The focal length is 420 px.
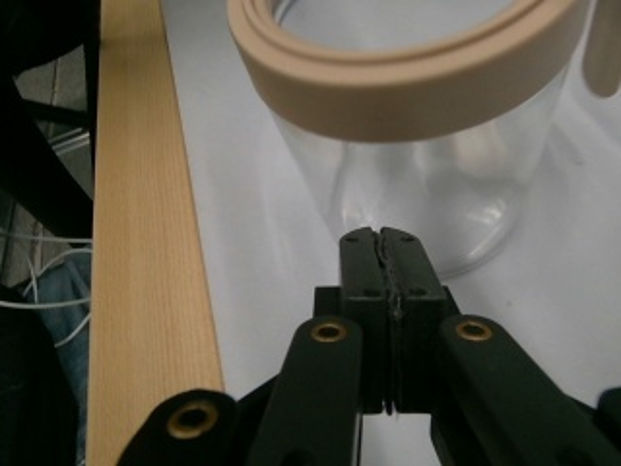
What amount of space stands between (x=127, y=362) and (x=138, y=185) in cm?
9.1

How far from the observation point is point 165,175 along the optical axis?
21.8cm

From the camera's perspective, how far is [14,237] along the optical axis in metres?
1.225

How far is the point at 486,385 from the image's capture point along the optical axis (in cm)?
5.5

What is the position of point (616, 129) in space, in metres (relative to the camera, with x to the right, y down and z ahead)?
(0.120, -0.041, 0.157)

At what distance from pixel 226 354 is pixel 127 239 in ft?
0.282

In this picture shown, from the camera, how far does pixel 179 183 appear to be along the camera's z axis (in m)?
0.213

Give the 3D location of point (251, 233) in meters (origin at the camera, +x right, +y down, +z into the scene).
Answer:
(-0.025, 0.000, 0.180)

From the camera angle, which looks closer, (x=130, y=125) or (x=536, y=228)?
(x=536, y=228)

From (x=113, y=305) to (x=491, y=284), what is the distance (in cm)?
15.7

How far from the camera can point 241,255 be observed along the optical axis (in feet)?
0.578

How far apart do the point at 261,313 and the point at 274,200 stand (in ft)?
0.166

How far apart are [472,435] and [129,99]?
261mm

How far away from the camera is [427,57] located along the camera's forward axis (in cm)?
7.3

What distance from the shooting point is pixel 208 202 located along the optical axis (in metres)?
0.194

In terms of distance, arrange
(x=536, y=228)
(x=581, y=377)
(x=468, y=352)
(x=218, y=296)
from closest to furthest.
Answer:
(x=468, y=352) → (x=581, y=377) → (x=536, y=228) → (x=218, y=296)

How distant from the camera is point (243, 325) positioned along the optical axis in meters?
0.160

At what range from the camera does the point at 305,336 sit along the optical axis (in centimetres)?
7.0

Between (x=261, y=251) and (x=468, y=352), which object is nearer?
(x=468, y=352)

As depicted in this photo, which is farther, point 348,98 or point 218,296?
point 218,296

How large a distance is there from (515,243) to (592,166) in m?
0.045

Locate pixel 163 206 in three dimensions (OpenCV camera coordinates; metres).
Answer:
(-0.070, -0.013, 0.208)

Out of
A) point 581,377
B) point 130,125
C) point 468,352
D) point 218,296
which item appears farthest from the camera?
point 130,125
